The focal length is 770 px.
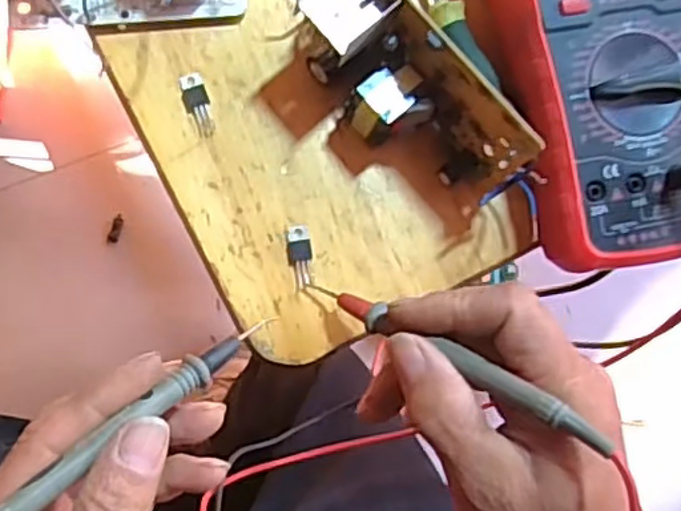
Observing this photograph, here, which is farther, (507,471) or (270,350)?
(270,350)

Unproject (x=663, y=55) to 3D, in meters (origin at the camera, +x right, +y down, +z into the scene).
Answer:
(0.140, -0.087, 0.344)

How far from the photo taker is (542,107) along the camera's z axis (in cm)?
34.1

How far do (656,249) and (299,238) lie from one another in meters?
0.156

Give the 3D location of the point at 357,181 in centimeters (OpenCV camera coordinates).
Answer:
(0.8, -3.5, 36.4)

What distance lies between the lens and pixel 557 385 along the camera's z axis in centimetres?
28.3

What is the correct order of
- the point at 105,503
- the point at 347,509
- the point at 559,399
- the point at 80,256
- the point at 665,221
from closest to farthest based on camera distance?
the point at 105,503 → the point at 559,399 → the point at 665,221 → the point at 347,509 → the point at 80,256

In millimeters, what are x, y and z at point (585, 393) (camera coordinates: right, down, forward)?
(88, 50, 284)

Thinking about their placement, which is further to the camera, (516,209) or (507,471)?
(516,209)

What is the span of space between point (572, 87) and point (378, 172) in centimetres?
9.3

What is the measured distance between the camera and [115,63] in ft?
1.169

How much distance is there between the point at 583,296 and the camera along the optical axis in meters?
0.945

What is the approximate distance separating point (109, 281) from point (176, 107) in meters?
0.578

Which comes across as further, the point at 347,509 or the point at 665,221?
the point at 347,509

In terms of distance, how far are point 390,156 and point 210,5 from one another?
110 mm

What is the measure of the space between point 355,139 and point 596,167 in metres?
0.108

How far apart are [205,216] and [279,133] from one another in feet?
0.172

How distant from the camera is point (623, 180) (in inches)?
13.43

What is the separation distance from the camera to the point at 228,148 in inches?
14.08

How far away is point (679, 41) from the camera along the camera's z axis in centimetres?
34.6

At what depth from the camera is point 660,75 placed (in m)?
0.342

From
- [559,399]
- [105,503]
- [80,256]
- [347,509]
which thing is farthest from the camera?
[80,256]

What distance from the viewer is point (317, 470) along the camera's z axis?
0.583 meters
